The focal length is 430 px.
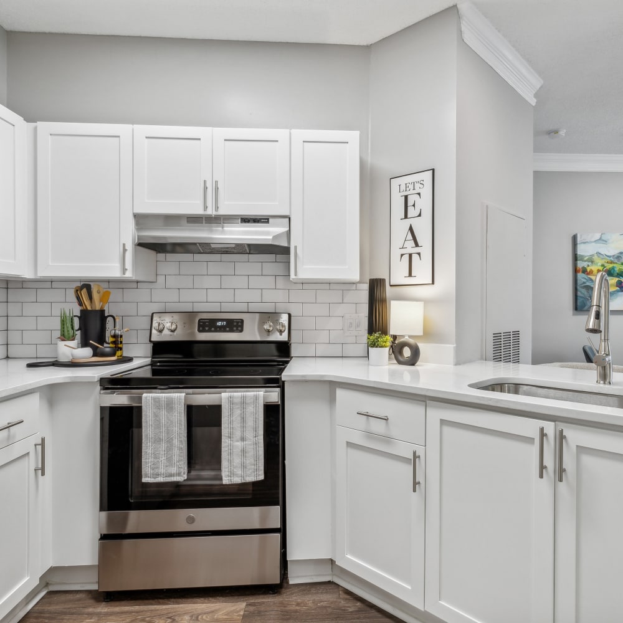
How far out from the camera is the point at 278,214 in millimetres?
2209

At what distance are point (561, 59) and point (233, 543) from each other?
3.25 meters

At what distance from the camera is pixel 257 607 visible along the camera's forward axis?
1.76 metres

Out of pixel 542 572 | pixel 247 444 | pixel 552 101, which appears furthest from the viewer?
pixel 552 101

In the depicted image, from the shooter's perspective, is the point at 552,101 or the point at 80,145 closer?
the point at 80,145

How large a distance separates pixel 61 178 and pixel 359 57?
1.77 meters

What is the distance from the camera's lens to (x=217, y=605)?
177 centimetres

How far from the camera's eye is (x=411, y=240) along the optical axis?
2.34 m

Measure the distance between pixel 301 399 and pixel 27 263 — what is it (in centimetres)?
153

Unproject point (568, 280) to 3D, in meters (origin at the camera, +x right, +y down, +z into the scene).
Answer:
(2.64, -0.32, 4.44)

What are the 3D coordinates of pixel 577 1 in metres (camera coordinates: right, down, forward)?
(1.32, -1.54, 2.14)

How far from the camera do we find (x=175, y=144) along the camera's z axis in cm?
217

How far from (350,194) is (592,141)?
320cm

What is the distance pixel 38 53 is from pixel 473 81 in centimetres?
241

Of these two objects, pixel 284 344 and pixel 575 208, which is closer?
pixel 284 344

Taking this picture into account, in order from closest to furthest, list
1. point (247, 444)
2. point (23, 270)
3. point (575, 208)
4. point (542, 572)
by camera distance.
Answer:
point (542, 572) → point (247, 444) → point (23, 270) → point (575, 208)

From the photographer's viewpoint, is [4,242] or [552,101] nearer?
[4,242]

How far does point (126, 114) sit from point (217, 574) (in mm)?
2397

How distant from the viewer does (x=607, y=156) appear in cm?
440

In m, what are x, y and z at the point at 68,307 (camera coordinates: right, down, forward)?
(-1.37, -0.02, 2.42)

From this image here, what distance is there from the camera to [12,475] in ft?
5.28

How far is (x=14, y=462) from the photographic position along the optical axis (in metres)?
1.63

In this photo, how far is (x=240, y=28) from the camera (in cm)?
235
